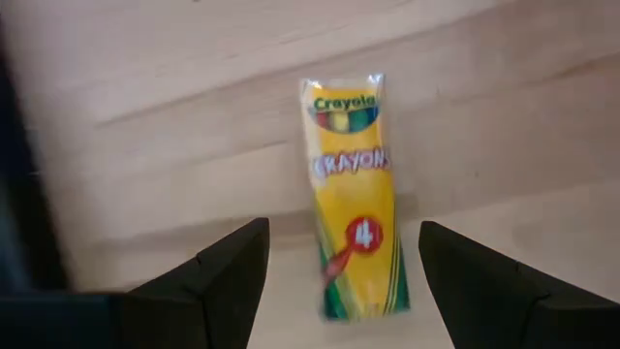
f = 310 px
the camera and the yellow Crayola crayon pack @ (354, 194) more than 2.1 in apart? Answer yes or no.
Yes.
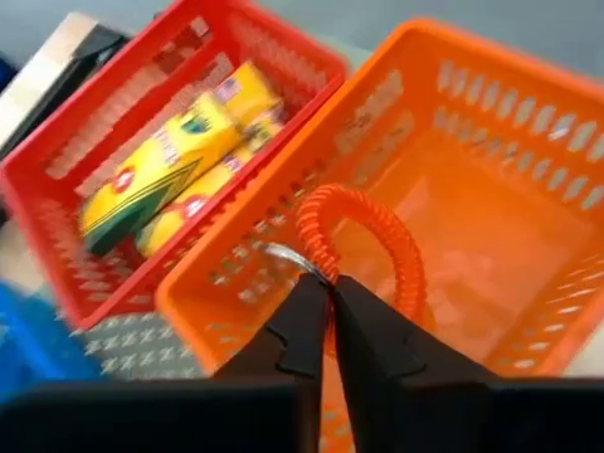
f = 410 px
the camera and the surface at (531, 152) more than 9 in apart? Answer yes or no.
No.
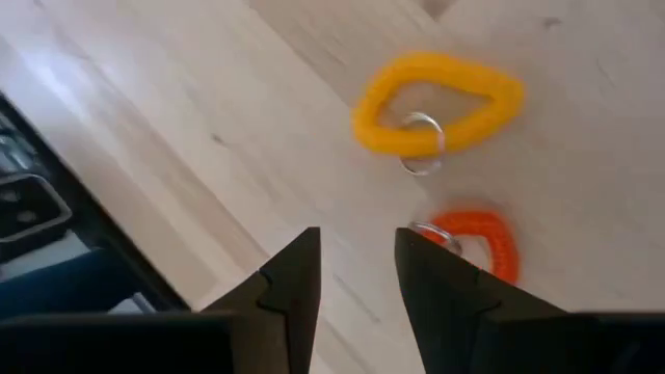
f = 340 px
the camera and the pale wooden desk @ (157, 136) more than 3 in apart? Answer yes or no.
Yes.
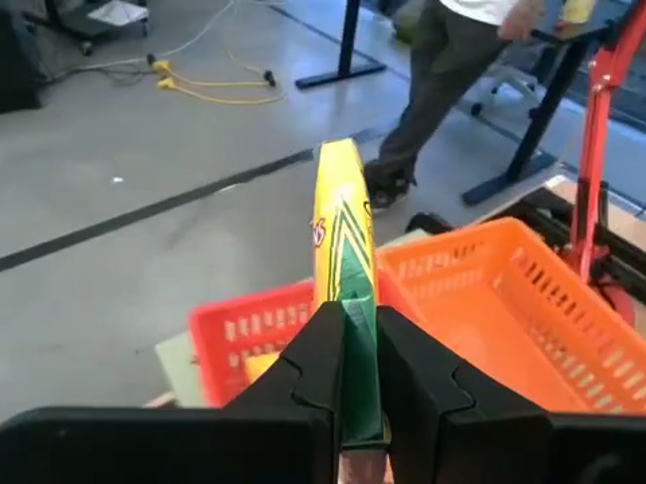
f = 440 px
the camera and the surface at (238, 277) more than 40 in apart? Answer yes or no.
Yes.
